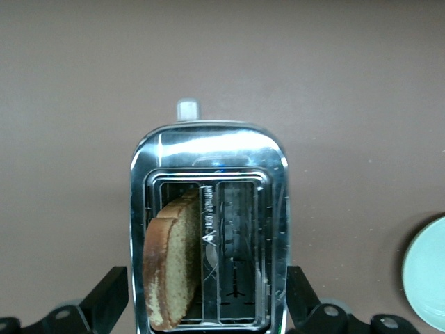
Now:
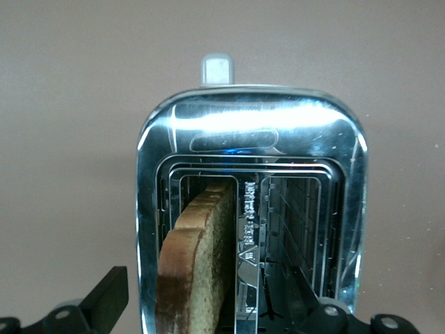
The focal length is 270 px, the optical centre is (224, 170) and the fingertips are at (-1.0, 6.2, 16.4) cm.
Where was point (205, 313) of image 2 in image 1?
[179, 282]
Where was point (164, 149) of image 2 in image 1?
[149, 165]
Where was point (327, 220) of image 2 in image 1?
[263, 211]
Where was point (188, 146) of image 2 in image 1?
[166, 162]
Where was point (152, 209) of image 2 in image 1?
[141, 207]
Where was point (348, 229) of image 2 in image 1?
[277, 217]
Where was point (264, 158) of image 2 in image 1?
[217, 169]
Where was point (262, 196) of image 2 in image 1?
[218, 196]
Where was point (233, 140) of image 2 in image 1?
[196, 158]
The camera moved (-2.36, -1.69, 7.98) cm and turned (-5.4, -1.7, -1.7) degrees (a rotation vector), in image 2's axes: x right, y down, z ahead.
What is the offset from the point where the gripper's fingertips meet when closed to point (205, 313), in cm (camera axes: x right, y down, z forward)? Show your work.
In image 1: (179, 282)
Lens distortion: small
Without the rotation = (179, 282) rotated by (5.4, 1.7, 1.7) degrees = (186, 252)
Parallax in y = 252 - 313 = -61 px
Pixels from centre = 252 - 170 = 82 px
Depth = (focal length × move down - pixels from centre × move ahead) / parallax = (270 × (-1.69) - 82 × 7.98) / (-61) = (-456.3 - 654.36) / (-61) = -1110.66 / (-61) = 18.2 cm
Right of the camera ≈ -1.3 cm
Down from the camera ≈ 9.8 cm
From the fingertips = (right, down, depth) - fingertips = (-1.3, 9.8, 18.2) - (-1.0, 6.2, 16.4) = (-0.3, 3.6, 1.8) cm
Between the fingers? no
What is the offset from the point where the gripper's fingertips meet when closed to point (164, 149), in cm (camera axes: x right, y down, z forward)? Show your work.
In image 1: (149, 165)
Lens distortion: small
Without the rotation = (149, 165) rotated by (5.4, 1.7, 1.7) degrees = (158, 137)
Parallax in y = 137 - 149 = -12 px
Pixels from centre = 137 - 170 = -33 px
Depth = (focal length × move down - pixels from centre × move ahead) / parallax = (270 × (-1.69) - (-33) × 7.98) / (-12) = (-456.3 - (-263.34)) / (-12) = -192.96 / (-12) = 16.1 cm
Right of the camera = (x - centre x) × depth / focal length = (164 - 224) × 16.1 / 270 = -3.6 cm
Down from the camera = (y - centre y) × depth / focal length = (149 - 170) × 16.1 / 270 = -1.3 cm
From the fingertips = (right, down, depth) - fingertips = (-3.6, -1.3, 16.1) - (-1.0, 6.2, 16.4) = (-2.6, -7.5, -0.3) cm
Between the fingers? no
